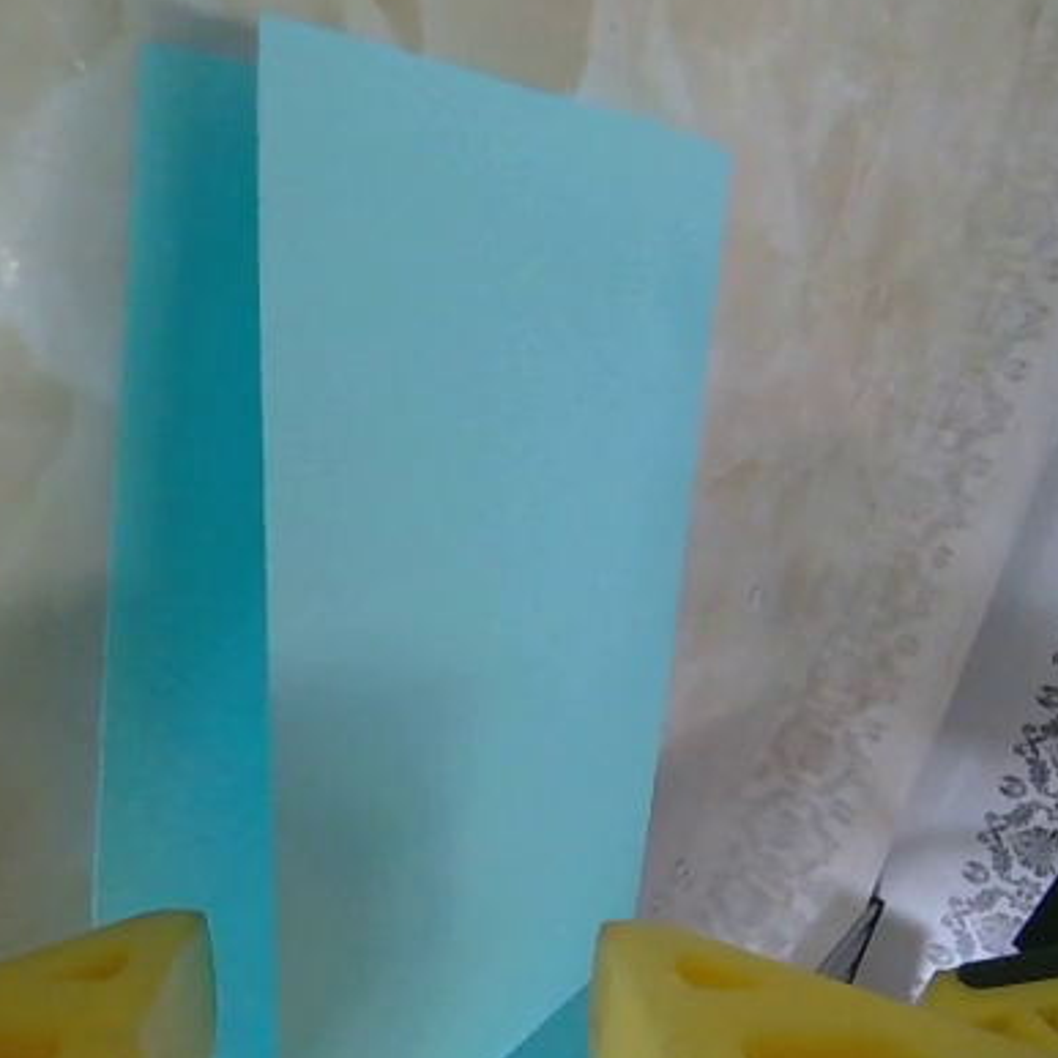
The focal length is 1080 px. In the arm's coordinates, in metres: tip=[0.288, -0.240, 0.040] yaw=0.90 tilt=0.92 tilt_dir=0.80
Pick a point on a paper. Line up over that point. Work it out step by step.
Paper: pixel (482, 296)
Where the gripper would land: (216, 851)
Gap right in the picture ≈ 0.050 m
Gap up in the picture ≈ 0.043 m
Picture right, in the arm's axes = (cos(yaw), sin(yaw)) = (cos(0.90), sin(0.90)) = (0.622, 0.783)
Picture up, in the arm's axes = (-sin(yaw), cos(yaw)) = (-0.783, 0.622)
Move = gap right · picture right + gap up · picture up = 0.050 · (0.622, 0.783) + 0.043 · (-0.783, 0.622) = (-0.003, 0.066) m
New position = tip + move = (0.288, -0.240) + (-0.003, 0.066) = (0.285, -0.174) m
Distance to move = √((-0.003)² + 0.066²) = 0.066 m
Lined up before the move (within 0.02 m)? 0.066 ≥ 0.02, so no
